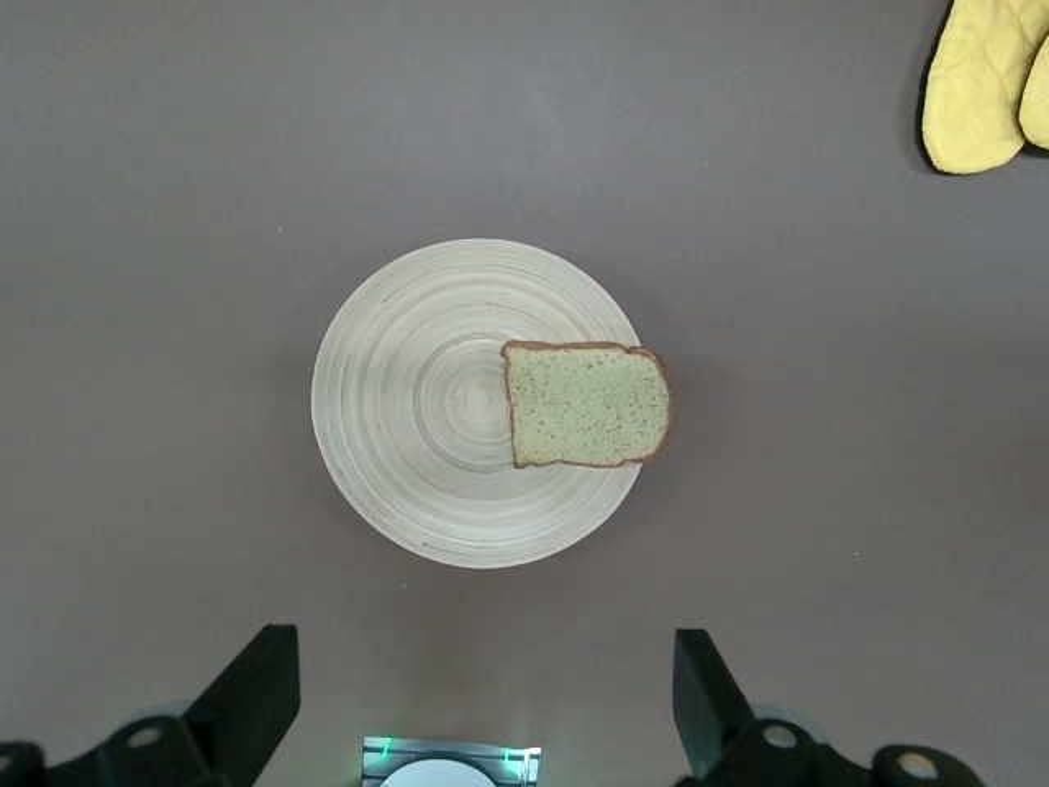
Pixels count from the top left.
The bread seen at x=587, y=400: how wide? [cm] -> 13.9
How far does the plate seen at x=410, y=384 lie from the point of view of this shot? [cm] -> 57.5
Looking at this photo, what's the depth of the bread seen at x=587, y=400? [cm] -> 54.6
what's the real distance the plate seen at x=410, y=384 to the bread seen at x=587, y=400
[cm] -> 16.1
